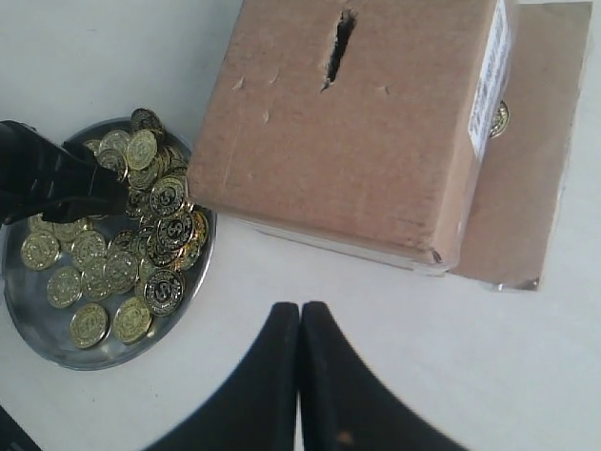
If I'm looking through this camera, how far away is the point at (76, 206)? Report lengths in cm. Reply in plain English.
Along the camera's viewing axis, the point at (76, 206) is 32.3 centimetres out.
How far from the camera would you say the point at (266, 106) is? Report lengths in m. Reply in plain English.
The camera sees the point at (266, 106) at a depth of 0.238 metres.
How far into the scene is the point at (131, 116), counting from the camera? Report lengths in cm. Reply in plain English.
The point at (131, 116) sits 37.9 centimetres from the camera.
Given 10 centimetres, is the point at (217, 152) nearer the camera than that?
No
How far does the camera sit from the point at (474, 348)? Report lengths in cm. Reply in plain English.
The z-distance from the camera to the point at (474, 348) is 28.8 centimetres.
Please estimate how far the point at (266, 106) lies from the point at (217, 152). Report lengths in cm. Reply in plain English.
The distance from the point at (266, 106) to the point at (217, 152) is 3.5 centimetres.
